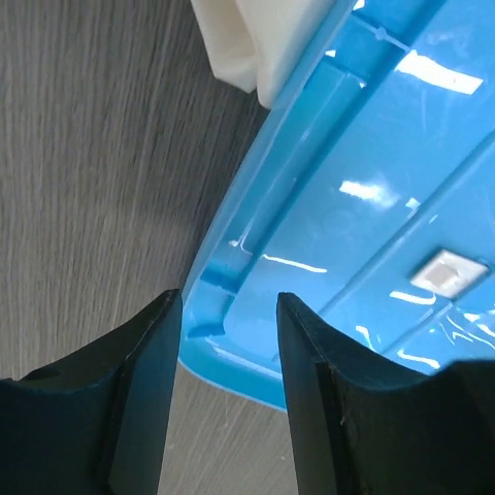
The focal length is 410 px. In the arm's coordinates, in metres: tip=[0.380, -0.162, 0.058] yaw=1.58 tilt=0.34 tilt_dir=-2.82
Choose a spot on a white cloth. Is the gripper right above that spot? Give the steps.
White cloth: at (230, 41)
Where the gripper would land: (239, 245)
Offset right in the image ≈ -0.001 m
Offset up in the image ≈ 0.083 m
Image right, in the arm's axes = (cos(yaw), sin(yaw)) = (cos(1.58), sin(1.58)) = (-0.009, 1.000)
Image up, in the arm's axes = (-sin(yaw), cos(yaw)) = (-1.000, -0.009)
Move = offset right × image right + offset up × image up = -0.001 × (-0.009, 1.000) + 0.083 × (-1.000, -0.009) = (-0.083, -0.002) m
Target = tip + move = (0.380, -0.162) + (-0.083, -0.002) = (0.297, -0.164) m
Distance to move = √((-0.083)² + (-0.002)²) = 0.083 m
Lined up (within 0.02 m)? 0.083 ≥ 0.02, so no
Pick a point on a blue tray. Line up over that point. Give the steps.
Blue tray: at (405, 155)
Where the gripper would land: (239, 245)
Offset right in the image ≈ 0.064 m
Offset up in the image ≈ 0.043 m
Image right, in the arm's axes = (cos(yaw), sin(yaw)) = (cos(1.58), sin(1.58)) = (-0.009, 1.000)
Image up, in the arm's axes = (-sin(yaw), cos(yaw)) = (-1.000, -0.009)
Move = offset right × image right + offset up × image up = 0.064 × (-0.009, 1.000) + 0.043 × (-1.000, -0.009) = (-0.044, 0.064) m
Target = tip + move = (0.380, -0.162) + (-0.044, 0.064) = (0.336, -0.098) m
Distance to move = √((-0.044)² + 0.064²) = 0.078 m
Lined up to begin with (within 0.02 m)? 0.078 ≥ 0.02, so no
